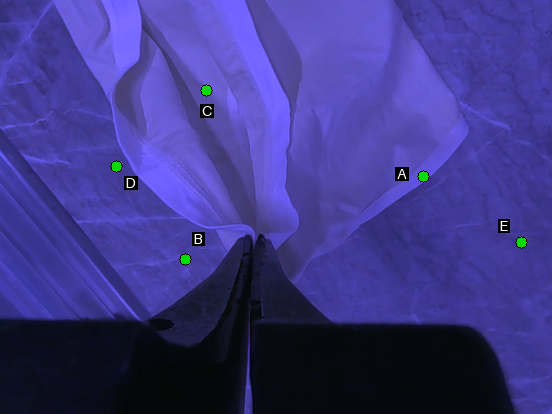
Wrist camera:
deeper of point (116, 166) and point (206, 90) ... Point (116, 166).
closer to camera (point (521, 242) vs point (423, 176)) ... Point (423, 176).
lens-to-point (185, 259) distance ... 284 millimeters.
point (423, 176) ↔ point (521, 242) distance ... 87 millimeters.
